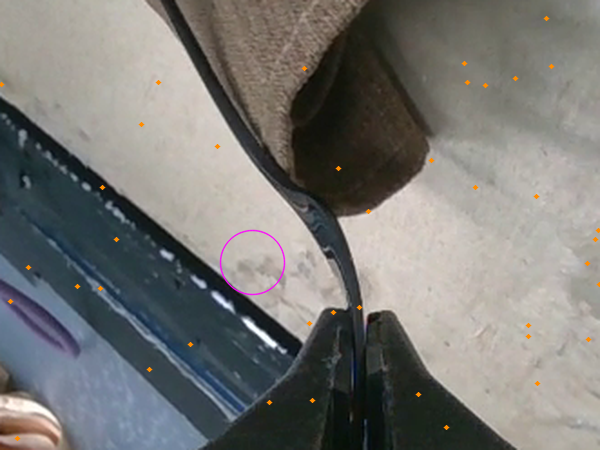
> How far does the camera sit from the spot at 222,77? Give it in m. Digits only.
0.19
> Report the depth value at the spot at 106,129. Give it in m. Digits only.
0.33
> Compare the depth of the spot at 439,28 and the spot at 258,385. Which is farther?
spot at 258,385
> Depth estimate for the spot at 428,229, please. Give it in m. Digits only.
0.21
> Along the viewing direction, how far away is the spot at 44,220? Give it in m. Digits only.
0.42
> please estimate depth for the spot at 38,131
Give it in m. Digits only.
0.39
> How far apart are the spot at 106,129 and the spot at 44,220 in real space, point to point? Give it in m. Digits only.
0.12
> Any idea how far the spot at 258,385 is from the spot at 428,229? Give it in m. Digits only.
0.15
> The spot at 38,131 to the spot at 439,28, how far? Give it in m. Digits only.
0.26
